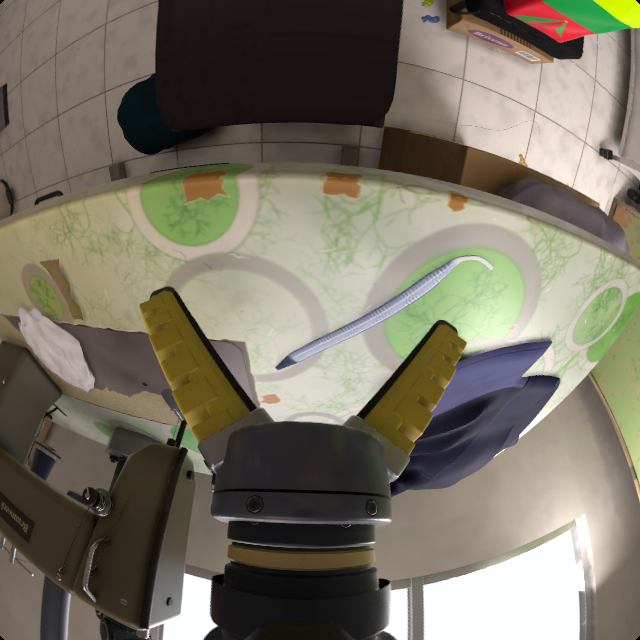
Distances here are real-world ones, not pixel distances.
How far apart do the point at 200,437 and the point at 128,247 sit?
0.139 metres

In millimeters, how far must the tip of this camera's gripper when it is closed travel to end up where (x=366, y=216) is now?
59

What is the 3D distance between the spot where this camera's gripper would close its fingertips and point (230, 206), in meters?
0.070

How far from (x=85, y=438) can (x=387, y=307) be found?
1.203 metres

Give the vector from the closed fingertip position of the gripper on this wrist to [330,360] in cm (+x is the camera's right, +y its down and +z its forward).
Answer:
(1.3, 3.1, 7.8)

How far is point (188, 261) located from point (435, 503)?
938 millimetres

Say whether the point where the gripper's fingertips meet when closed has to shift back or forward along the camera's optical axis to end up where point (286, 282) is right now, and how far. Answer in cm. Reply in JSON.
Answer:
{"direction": "forward", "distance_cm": 3.3}

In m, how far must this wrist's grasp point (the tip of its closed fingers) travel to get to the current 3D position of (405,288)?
0.068

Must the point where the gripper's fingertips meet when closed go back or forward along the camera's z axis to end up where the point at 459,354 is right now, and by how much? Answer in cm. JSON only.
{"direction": "back", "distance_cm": 1.8}

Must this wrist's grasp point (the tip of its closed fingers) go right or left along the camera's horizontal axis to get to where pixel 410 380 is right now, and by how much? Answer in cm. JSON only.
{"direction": "right", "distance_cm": 3.8}

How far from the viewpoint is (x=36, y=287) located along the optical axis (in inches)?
6.16

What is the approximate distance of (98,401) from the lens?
0.294 meters

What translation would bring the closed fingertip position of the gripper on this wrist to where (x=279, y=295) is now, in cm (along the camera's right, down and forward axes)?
(-1.9, -1.4, 3.9)

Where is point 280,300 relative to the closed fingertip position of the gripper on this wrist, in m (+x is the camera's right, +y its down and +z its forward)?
(-0.019, -0.011, 0.042)

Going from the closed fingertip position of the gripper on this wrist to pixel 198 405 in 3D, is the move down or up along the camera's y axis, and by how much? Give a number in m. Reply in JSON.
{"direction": "down", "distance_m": 0.025}

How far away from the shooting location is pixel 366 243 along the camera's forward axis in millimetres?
137

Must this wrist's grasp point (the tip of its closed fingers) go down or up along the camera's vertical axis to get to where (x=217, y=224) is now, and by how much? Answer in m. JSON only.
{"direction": "up", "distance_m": 0.050}

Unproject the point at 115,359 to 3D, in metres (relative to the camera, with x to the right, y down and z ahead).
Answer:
(-0.206, 0.040, 0.217)

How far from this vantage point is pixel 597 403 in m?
0.909

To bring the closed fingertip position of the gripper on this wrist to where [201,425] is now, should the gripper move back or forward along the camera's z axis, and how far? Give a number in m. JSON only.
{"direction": "back", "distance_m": 0.057}
